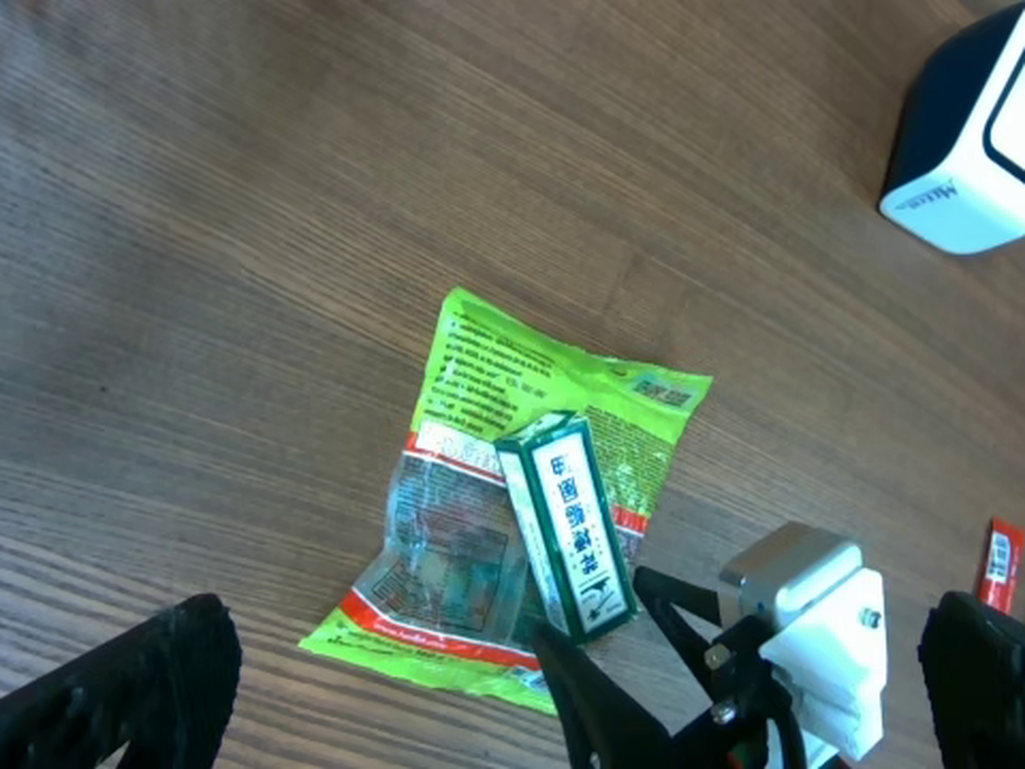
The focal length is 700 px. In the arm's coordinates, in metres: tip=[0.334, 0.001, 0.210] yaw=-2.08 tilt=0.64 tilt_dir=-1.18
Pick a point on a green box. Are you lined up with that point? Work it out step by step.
Green box: pixel (547, 458)
Where the gripper would land if it went straight down: (364, 477)
Error right in the picture ≈ 0.066 m
Error up in the picture ≈ 0.011 m
Picture right, in the arm's axes = (cos(yaw), sin(yaw)) = (cos(-2.08), sin(-2.08)) = (-0.487, -0.873)
Picture up, in the arm's axes = (-sin(yaw), cos(yaw)) = (0.873, -0.487)
Move = error right × picture right + error up × picture up = 0.066 × (-0.487, -0.873) + 0.011 × (0.873, -0.487) = (-0.023, -0.063) m
Target = tip + move = (0.334, 0.001) + (-0.023, -0.063) = (0.311, -0.062) m
Length of the move = √((-0.023)² + (-0.063)²) = 0.067 m
Lined up (within 0.02 m)? 0.067 ≥ 0.02, so no
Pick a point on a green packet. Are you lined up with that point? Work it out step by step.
Green packet: pixel (438, 616)
Where the gripper would land if it went straight down: (364, 477)
Error right in the picture ≈ 0.025 m
Error up in the picture ≈ -0.053 m
Picture right, in the arm's axes = (cos(yaw), sin(yaw)) = (cos(-2.08), sin(-2.08)) = (-0.487, -0.873)
Picture up, in the arm's axes = (-sin(yaw), cos(yaw)) = (0.873, -0.487)
Move = error right × picture right + error up × picture up = 0.025 × (-0.487, -0.873) + (-0.053) × (0.873, -0.487) = (-0.058, 0.004) m
Target = tip + move = (0.334, 0.001) + (-0.058, 0.004) = (0.276, 0.005) m
Length of the move = √((-0.058)² + 0.004²) = 0.058 m
Lined up (within 0.02 m)? 0.058 ≥ 0.02, so no
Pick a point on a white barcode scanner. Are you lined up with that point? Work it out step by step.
White barcode scanner: pixel (1017, 84)
Where the gripper would land if it went straight down: (364, 477)
Error right in the picture ≈ 0.325 m
Error up in the picture ≈ 0.207 m
Picture right, in the arm's axes = (cos(yaw), sin(yaw)) = (cos(-2.08), sin(-2.08)) = (-0.487, -0.873)
Picture up, in the arm's axes = (-sin(yaw), cos(yaw)) = (0.873, -0.487)
Move = error right × picture right + error up × picture up = 0.325 × (-0.487, -0.873) + 0.207 × (0.873, -0.487) = (0.022, -0.385) m
Target = tip + move = (0.334, 0.001) + (0.022, -0.385) = (0.356, -0.384) m
Length of the move = √(0.022² + (-0.385)²) = 0.386 m
Lined up (within 0.02 m)? 0.386 ≥ 0.02, so no
